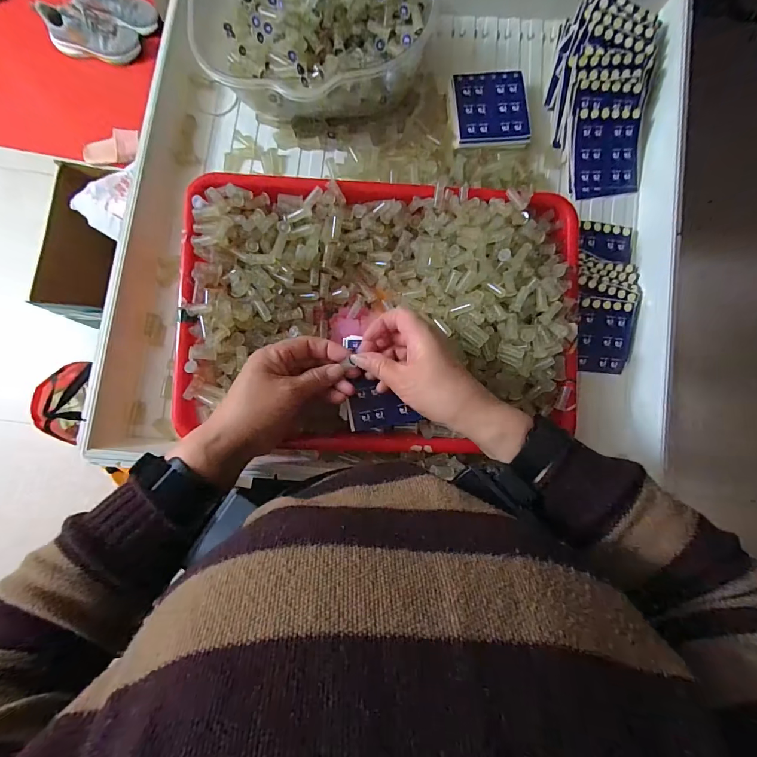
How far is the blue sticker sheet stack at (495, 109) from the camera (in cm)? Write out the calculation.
Endpoints: (450, 109), (528, 109)
Actual span ≈ 8.7 cm
Span in pixels = 528 - 450 = 78 px
Focal length ≈ 390 px
Distance from the camera = focal length * actual span / span in pixels = 390 * 8.7 / 78 = 43.5 cm
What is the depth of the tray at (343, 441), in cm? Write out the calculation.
Endpoints: (179, 300), (576, 300)
Actual span ≈ 39.0 cm
Span in pixels = 576 - 179 = 397 px
Distance from the camera = focal length * actual span / span in pixels = 390 * 39.0 / 397 = 38.3 cm
